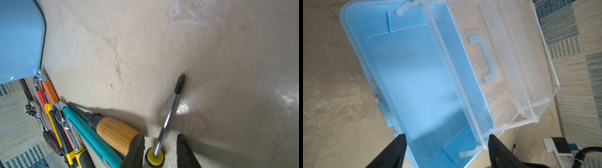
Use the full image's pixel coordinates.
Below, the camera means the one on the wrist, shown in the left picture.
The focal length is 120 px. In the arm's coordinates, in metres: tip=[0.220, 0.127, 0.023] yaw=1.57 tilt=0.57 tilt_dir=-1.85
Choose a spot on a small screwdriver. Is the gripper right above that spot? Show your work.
Small screwdriver: pixel (170, 110)
Spot straight below the gripper: (162, 138)
Offset right in the picture ~ 0.005 m
Offset up in the picture ~ 0.026 m
Picture right, in the arm's axes = (cos(yaw), sin(yaw)) = (cos(1.57), sin(1.57)) = (0.001, 1.000)
Picture up, in the arm's axes = (-sin(yaw), cos(yaw)) = (-1.000, 0.001)
Move = offset right * picture right + offset up * picture up = 0.005 * (0.001, 1.000) + 0.026 * (-1.000, 0.001) = (-0.026, 0.005) m
Target = tip + move = (0.220, 0.127) + (-0.026, 0.005) = (0.194, 0.132) m
Distance to move = sqrt((-0.026)**2 + 0.005**2) = 0.026 m
Lined up (within 0.02 m)? 0.026 >= 0.02, so no
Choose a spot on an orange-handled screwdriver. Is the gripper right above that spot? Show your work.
Orange-handled screwdriver: pixel (116, 134)
Spot straight below the gripper: (162, 138)
Offset right in the picture ~ -0.042 m
Offset up in the picture ~ -0.005 m (measured parallel to the ground, though from here the point appears above the landing spot)
Picture right, in the arm's axes = (cos(yaw), sin(yaw)) = (cos(1.57), sin(1.57)) = (0.001, 1.000)
Picture up, in the arm's axes = (-sin(yaw), cos(yaw)) = (-1.000, 0.001)
Move = offset right * picture right + offset up * picture up = -0.042 * (0.001, 1.000) + (-0.005) * (-1.000, 0.001) = (0.005, -0.042) m
Target = tip + move = (0.220, 0.127) + (0.005, -0.042) = (0.225, 0.085) m
Distance to move = sqrt(0.005**2 + (-0.042)**2) = 0.042 m
Lined up (within 0.02 m)? 0.042 >= 0.02, so no
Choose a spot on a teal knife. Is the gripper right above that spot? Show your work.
Teal knife: pixel (92, 135)
Spot straight below the gripper: (162, 138)
Offset right in the picture ~ -0.106 m
Offset up in the picture ~ -0.045 m (measured parallel to the ground, though from here the point appears above the landing spot)
Picture right, in the arm's axes = (cos(yaw), sin(yaw)) = (cos(1.57), sin(1.57)) = (0.001, 1.000)
Picture up, in the arm's axes = (-sin(yaw), cos(yaw)) = (-1.000, 0.001)
Move = offset right * picture right + offset up * picture up = -0.106 * (0.001, 1.000) + (-0.045) * (-1.000, 0.001) = (0.045, -0.106) m
Target = tip + move = (0.220, 0.127) + (0.045, -0.106) = (0.265, 0.021) m
Distance to move = sqrt(0.045**2 + (-0.106)**2) = 0.115 m
Lined up (within 0.02 m)? 0.115 >= 0.02, so no
